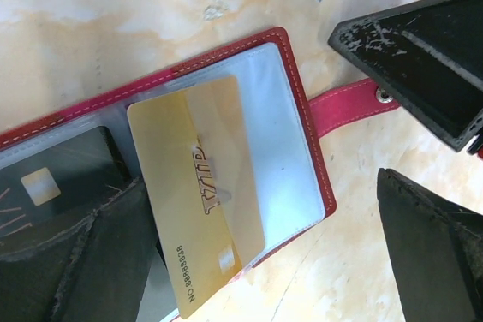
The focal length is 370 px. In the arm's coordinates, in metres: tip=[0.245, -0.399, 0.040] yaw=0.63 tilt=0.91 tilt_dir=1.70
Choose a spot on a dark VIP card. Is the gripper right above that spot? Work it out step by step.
Dark VIP card: at (74, 173)
Going straight down, the gripper lands at: (242, 167)
Offset right in the image ~ -0.068 m
Offset up in the image ~ 0.005 m
Image right, in the arm's axes = (cos(yaw), sin(yaw)) = (cos(0.63), sin(0.63)) = (0.808, 0.589)
Image up, in the arm's axes = (-sin(yaw), cos(yaw)) = (-0.589, 0.808)
Move = offset right * image right + offset up * image up = -0.068 * (0.808, 0.589) + 0.005 * (-0.589, 0.808) = (-0.058, -0.036) m
New position = tip + move = (0.245, -0.399) + (-0.058, -0.036) = (0.187, -0.435) m
Length of the move = sqrt((-0.058)**2 + (-0.036)**2) = 0.068 m
Lined up (within 0.02 m)? 0.068 >= 0.02, so no
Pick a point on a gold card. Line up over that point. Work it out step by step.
Gold card: at (193, 164)
Going straight down, the gripper lands at: (242, 167)
Offset right in the image ~ -0.027 m
Offset up in the image ~ 0.006 m
Image right, in the arm's axes = (cos(yaw), sin(yaw)) = (cos(0.63), sin(0.63)) = (0.808, 0.589)
Image up, in the arm's axes = (-sin(yaw), cos(yaw)) = (-0.589, 0.808)
Move = offset right * image right + offset up * image up = -0.027 * (0.808, 0.589) + 0.006 * (-0.589, 0.808) = (-0.025, -0.011) m
New position = tip + move = (0.245, -0.399) + (-0.025, -0.011) = (0.220, -0.410) m
Length of the move = sqrt((-0.025)**2 + (-0.011)**2) = 0.027 m
Lined up already (within 0.02 m)? 0.027 >= 0.02, so no
